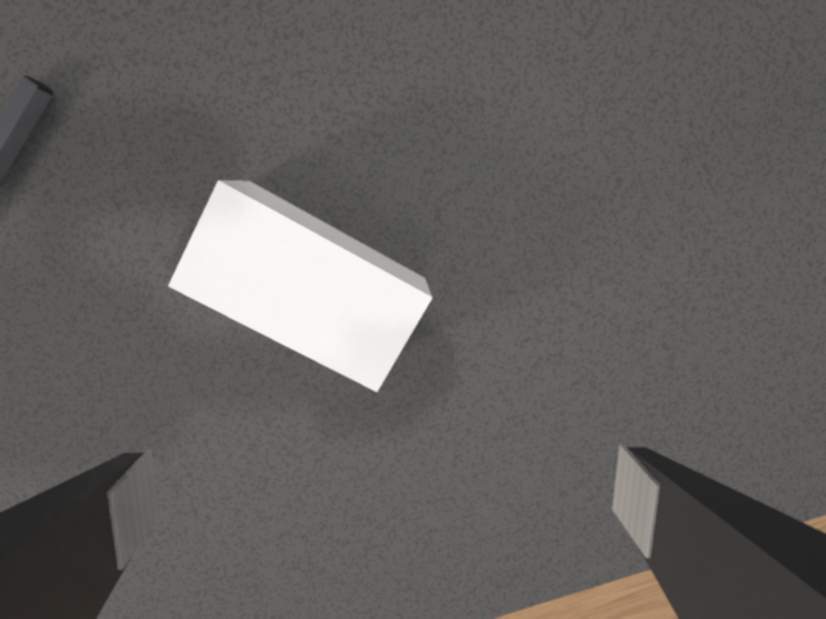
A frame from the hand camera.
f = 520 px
- how far do the fingers have to go forward to get to point <604, 582>
(a) 3.9 cm
(b) 7.7 cm
- b
- To center the gripper on the block at <301, 281>, go left or right?
(a) right
(b) left
- b
- how much to move the arm left or right and up or down so it lines up with point <115, 604>
(a) left: 10.8 cm and down: 9.8 cm
(b) left: 10.8 cm and up: 9.8 cm
(c) right: 10.8 cm and down: 9.8 cm
(d) right: 10.8 cm and up: 9.8 cm
- a
